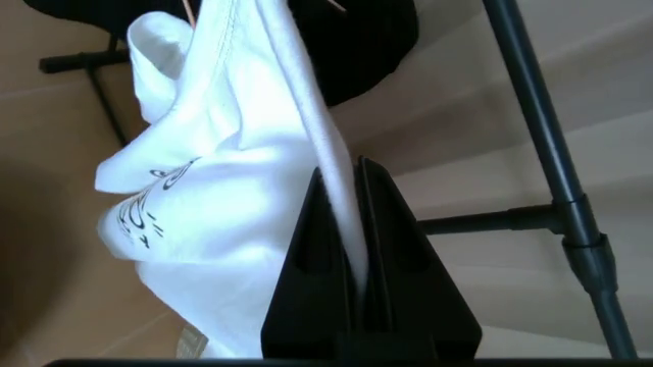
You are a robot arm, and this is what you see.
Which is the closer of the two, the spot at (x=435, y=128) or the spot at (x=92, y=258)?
the spot at (x=435, y=128)
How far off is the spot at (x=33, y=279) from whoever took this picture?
91.4 cm
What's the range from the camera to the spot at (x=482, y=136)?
54.7 cm
